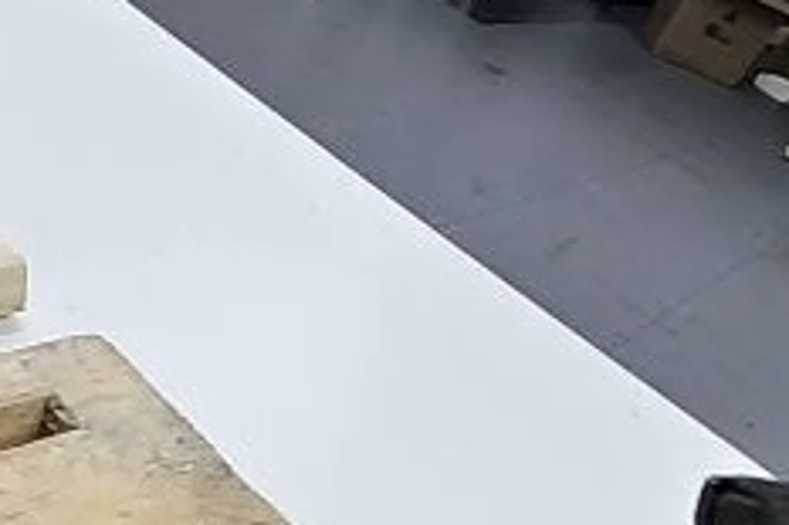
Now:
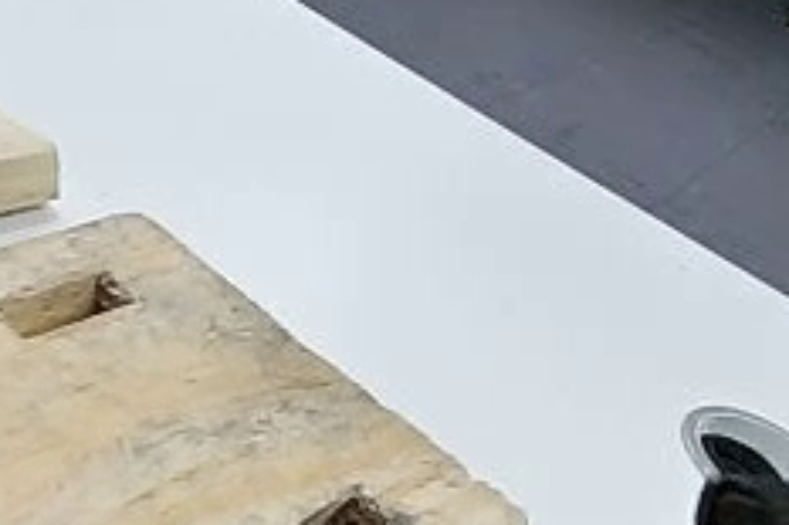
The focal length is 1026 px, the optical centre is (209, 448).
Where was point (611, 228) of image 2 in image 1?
[572, 372]
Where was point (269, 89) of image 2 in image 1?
[249, 210]
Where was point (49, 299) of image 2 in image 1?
out of view
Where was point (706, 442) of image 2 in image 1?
out of view
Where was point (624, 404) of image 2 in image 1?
out of view
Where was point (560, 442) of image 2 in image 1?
out of view
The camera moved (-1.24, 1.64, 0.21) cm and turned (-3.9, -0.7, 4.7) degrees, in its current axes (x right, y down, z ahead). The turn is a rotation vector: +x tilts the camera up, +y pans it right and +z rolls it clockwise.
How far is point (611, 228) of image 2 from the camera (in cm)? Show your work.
In image 1: (572, 372)
Lens distortion: small
Corrected for the turn = (572, 372) rotated by (3.9, 0.7, -4.7) degrees = (579, 270)
Parallax in y = 270 - 228 = 42 px
Pixels from centre = 270 - 448 = -178 px
Depth = (focal length × move down - pixels from centre × move ahead) / parallax = (1026 × 1.64 - (-178) × 0.21) / 42 = (1682.64 - (-37.38)) / 42 = 1720.02 / 42 = 41.0 cm
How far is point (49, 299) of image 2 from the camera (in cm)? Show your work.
In image 1: out of view, so can't triangulate
Depth by eye ≈ 25.0 cm
